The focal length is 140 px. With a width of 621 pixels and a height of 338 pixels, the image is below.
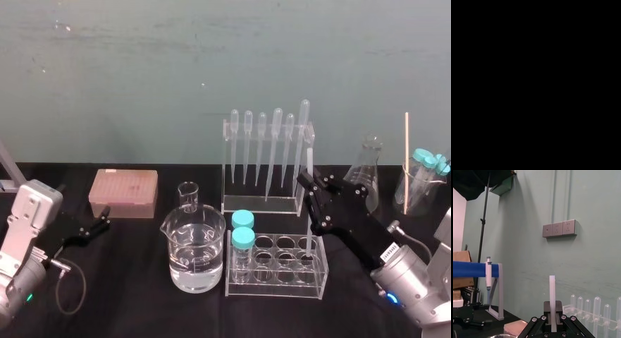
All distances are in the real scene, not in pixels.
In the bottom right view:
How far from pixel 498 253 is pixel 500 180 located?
0.724 metres

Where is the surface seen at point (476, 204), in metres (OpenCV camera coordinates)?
(-0.972, -0.796, 2.263)

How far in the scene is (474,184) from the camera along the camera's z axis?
120.6 cm

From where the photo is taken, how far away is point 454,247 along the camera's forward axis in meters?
2.511

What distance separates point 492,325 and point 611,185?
2.977 feet

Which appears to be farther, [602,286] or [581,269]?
[581,269]

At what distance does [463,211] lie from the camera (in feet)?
8.542

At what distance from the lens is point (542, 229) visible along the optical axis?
1.057 metres

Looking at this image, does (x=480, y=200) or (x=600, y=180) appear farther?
(x=480, y=200)

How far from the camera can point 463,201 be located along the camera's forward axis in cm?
258.9

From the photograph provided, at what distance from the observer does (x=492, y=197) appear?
5.875 ft

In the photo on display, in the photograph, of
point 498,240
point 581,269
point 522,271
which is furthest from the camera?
point 498,240

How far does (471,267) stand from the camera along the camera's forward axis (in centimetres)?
64.0

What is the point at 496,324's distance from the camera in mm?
624

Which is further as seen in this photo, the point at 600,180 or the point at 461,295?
the point at 461,295

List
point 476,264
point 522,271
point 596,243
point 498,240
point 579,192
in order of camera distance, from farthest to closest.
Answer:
point 498,240, point 522,271, point 579,192, point 596,243, point 476,264

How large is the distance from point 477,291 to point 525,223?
707 mm

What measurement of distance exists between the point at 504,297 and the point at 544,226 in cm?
79.6

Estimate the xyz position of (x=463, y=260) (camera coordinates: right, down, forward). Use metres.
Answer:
(-0.926, 0.087, 1.784)

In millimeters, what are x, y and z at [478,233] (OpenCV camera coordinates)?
(-862, -297, 2076)

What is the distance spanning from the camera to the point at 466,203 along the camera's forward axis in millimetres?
2635

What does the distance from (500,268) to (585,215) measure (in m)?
0.571

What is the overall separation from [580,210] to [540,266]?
473mm
